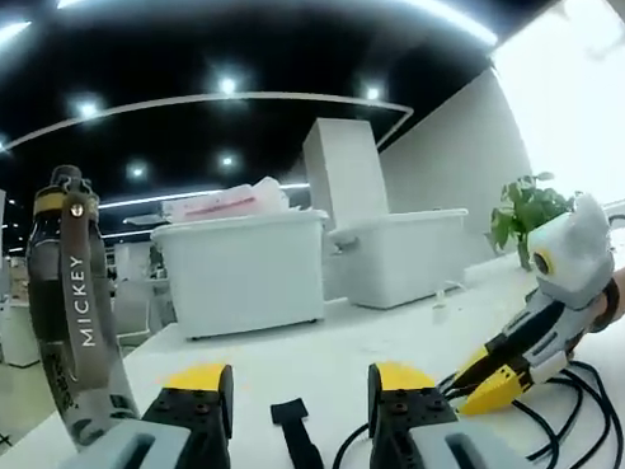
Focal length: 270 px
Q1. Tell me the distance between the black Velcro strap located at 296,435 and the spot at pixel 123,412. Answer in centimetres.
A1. Straight line: 14.7 centimetres.

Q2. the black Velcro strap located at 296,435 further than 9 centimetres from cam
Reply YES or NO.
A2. YES

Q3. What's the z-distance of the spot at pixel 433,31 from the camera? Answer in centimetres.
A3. Around 188.8 centimetres.

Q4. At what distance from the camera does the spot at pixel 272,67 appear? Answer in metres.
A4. Around 2.409 metres.

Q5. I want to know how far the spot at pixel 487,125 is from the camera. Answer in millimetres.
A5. I'd say 2318 millimetres.

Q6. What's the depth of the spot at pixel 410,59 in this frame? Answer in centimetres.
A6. The spot at pixel 410,59 sits about 234.7 centimetres away.

